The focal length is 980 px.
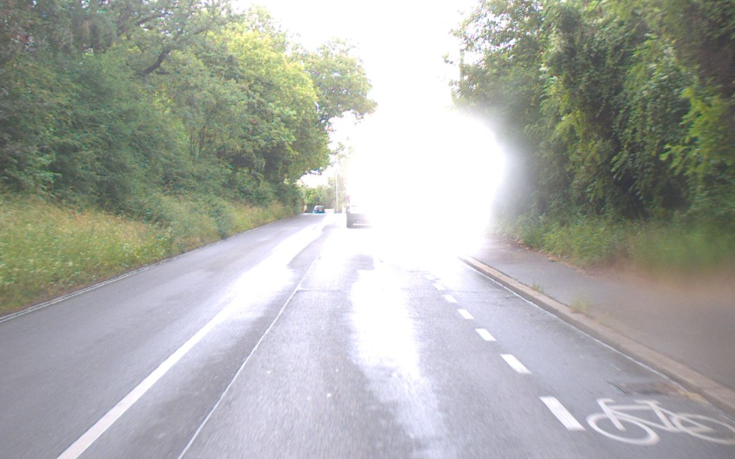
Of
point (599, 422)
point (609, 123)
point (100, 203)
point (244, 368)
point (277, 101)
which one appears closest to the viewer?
point (599, 422)

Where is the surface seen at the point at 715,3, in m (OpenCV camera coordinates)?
(3.75, -2.32, 10.50)

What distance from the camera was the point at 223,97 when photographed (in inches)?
1715

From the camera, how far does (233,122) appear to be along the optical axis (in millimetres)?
46126

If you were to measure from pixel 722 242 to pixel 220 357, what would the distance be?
8.80 metres

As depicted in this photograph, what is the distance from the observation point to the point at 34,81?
76.6ft

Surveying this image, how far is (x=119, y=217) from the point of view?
92.0 feet

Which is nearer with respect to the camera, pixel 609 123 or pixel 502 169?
pixel 609 123

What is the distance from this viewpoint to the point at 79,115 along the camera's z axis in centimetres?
2562

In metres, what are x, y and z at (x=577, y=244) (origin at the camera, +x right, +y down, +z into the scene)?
(4.29, 0.28, 20.12)

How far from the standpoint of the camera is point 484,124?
27.4 m

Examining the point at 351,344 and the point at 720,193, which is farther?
the point at 720,193

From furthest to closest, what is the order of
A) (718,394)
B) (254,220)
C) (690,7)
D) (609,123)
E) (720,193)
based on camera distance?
(254,220) → (609,123) → (720,193) → (690,7) → (718,394)

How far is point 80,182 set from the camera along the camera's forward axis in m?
25.7

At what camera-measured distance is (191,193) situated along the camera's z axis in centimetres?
4000

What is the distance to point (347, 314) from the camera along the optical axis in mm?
12745

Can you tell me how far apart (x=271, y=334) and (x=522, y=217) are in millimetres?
18325

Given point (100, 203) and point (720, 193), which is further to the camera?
point (100, 203)

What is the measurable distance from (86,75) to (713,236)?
703 inches

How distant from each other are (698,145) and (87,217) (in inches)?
656

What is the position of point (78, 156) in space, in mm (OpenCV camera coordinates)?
(-7221, -1734, 24533)

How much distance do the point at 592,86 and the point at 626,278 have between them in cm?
382

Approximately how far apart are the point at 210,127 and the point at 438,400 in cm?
3789
